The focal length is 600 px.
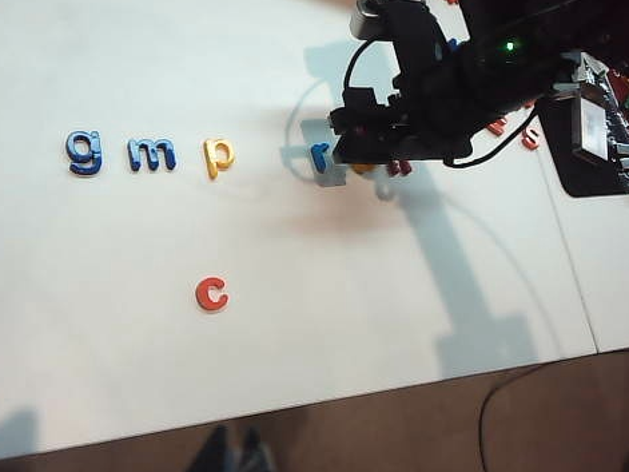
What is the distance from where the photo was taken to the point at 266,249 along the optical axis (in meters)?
0.47

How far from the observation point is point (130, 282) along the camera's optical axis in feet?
1.38

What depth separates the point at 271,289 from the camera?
46.7 centimetres

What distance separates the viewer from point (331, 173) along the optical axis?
526 millimetres

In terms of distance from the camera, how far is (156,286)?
42.8 centimetres

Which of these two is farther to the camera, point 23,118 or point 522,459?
point 522,459

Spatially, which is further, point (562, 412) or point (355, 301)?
point (562, 412)

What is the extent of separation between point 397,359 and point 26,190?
30.7 cm

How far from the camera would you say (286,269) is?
0.48 m

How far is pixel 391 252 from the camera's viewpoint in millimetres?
528

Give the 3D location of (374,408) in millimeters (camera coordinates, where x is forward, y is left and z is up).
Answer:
(1289, -124, -358)

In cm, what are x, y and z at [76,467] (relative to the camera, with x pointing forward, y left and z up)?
(103.1, 40.0, -38.8)

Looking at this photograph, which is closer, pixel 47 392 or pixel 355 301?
pixel 47 392

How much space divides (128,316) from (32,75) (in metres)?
0.19

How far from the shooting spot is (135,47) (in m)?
0.48

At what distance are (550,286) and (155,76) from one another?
414mm

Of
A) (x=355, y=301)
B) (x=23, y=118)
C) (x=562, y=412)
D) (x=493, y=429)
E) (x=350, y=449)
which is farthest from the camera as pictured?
(x=562, y=412)

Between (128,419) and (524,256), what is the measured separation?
1.288ft

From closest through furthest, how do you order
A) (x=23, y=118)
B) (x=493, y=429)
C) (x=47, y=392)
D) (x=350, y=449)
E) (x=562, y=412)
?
(x=47, y=392) < (x=23, y=118) < (x=350, y=449) < (x=493, y=429) < (x=562, y=412)

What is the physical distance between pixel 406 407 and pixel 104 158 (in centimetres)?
103.7

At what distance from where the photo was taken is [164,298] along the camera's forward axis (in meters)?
0.43

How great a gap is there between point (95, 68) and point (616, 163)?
1.848 feet

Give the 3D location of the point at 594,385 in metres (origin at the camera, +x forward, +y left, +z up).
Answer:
(1.568, -0.699, -0.372)
